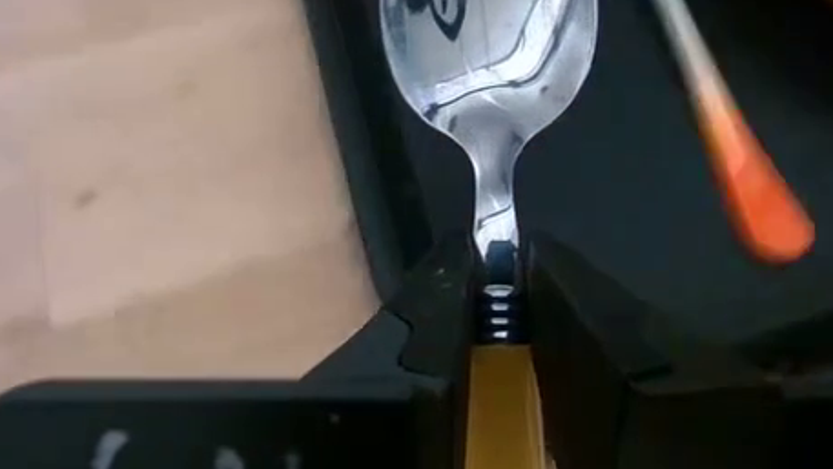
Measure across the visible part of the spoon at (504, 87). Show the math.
True span ≈ 3.7 cm
Opposite edges: (400, 87), (578, 87)
Span in pixels = 578 - 400 = 178 px
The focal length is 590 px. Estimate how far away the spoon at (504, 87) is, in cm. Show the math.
Depth = focal length * true span / span in pixels = 590 * 3.7 / 178 = 12.3 cm
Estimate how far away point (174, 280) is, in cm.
18.5
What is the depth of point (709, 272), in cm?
19.1
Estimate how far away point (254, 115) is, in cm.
20.7
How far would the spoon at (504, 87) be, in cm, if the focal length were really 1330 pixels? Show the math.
Depth = focal length * true span / span in pixels = 1330 * 3.7 / 178 = 27.6 cm
